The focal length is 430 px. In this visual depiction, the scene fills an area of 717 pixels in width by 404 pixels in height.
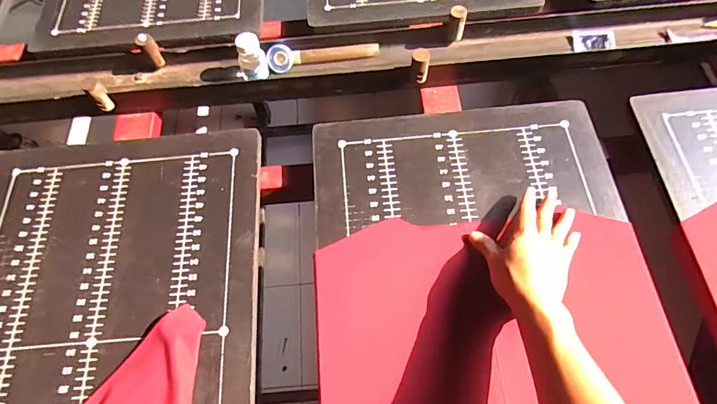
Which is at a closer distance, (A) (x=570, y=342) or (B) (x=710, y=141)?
(A) (x=570, y=342)

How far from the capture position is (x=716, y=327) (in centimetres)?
51.7

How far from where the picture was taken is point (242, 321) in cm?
51.5

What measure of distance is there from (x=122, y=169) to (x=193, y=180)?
10.9 centimetres

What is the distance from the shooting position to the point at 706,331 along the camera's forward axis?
53.0 cm

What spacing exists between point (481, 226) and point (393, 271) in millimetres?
128

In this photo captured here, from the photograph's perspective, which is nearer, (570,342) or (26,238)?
(570,342)

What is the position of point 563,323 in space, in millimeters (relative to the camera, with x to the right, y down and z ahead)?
(199, 118, 421)

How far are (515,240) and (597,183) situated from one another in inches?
7.29

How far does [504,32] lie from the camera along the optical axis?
0.703 meters

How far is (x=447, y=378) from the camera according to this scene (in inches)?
19.03

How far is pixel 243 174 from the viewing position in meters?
0.612

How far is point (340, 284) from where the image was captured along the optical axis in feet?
1.743

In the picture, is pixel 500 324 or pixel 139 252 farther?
pixel 139 252

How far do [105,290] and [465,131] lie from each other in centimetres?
52.9

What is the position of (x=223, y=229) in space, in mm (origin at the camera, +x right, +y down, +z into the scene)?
(-181, 37, 576)

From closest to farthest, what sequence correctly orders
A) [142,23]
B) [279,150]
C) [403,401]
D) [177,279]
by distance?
[403,401] → [177,279] → [142,23] → [279,150]

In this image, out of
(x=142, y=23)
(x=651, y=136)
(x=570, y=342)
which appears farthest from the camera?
(x=142, y=23)

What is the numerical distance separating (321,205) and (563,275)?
308 millimetres

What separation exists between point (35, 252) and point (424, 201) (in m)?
0.524

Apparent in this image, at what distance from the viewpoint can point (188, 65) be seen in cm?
71.1

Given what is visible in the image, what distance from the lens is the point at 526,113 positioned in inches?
24.95

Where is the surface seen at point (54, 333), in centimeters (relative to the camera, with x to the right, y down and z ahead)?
(-37.0, 16.0, 52.2)
